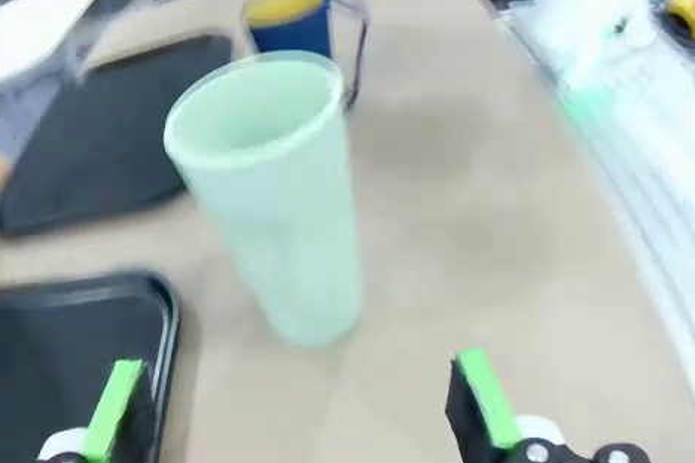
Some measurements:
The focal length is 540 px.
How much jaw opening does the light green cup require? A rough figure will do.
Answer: ~3 inches
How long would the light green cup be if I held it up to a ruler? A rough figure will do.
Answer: ~6 inches
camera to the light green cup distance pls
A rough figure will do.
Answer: ~12 inches
